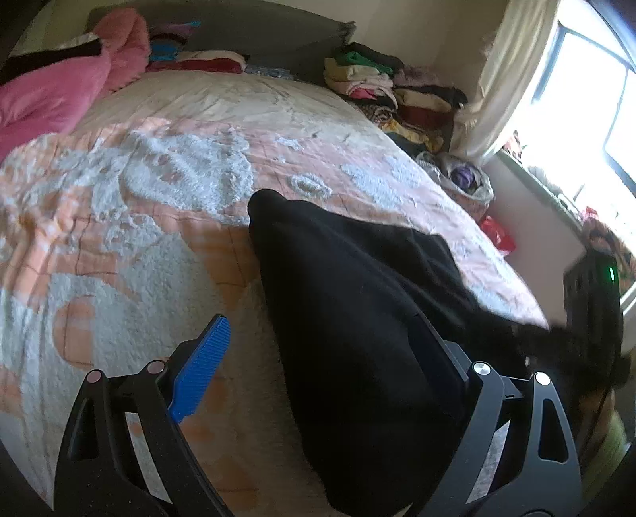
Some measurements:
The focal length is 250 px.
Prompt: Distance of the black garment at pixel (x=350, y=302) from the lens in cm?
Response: 15.9 centimetres

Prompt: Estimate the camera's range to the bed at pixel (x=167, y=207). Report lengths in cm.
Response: 21.5 centimetres

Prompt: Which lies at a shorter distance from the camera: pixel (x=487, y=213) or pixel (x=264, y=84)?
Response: pixel (x=264, y=84)

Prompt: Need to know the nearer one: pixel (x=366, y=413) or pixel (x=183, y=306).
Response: pixel (x=366, y=413)

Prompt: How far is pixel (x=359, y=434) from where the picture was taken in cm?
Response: 10.1 centimetres

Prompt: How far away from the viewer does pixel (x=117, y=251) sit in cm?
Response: 15.9 centimetres

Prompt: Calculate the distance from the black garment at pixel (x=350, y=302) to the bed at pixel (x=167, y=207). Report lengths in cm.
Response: 20.0 centimetres

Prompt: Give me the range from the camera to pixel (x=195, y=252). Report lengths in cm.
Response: 19.3 centimetres

